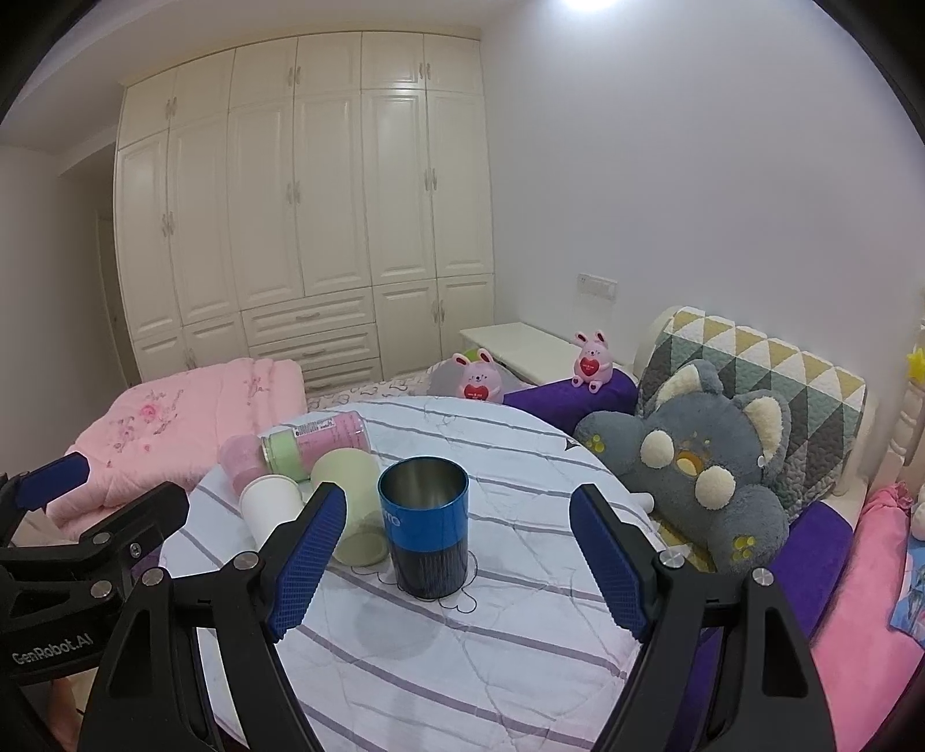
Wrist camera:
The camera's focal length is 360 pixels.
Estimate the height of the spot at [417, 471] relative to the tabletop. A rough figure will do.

94 millimetres

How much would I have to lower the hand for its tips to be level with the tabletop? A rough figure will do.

177 millimetres

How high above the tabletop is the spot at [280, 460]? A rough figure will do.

43 millimetres

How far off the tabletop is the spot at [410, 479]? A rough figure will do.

90 millimetres

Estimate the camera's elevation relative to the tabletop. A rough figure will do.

265 millimetres

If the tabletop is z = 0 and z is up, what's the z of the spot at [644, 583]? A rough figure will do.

197 millimetres

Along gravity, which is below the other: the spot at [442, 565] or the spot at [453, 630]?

The spot at [453, 630]

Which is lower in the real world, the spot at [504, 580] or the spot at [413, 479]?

The spot at [504, 580]

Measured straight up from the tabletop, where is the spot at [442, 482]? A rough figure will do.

86 millimetres

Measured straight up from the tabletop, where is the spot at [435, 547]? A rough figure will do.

65 millimetres

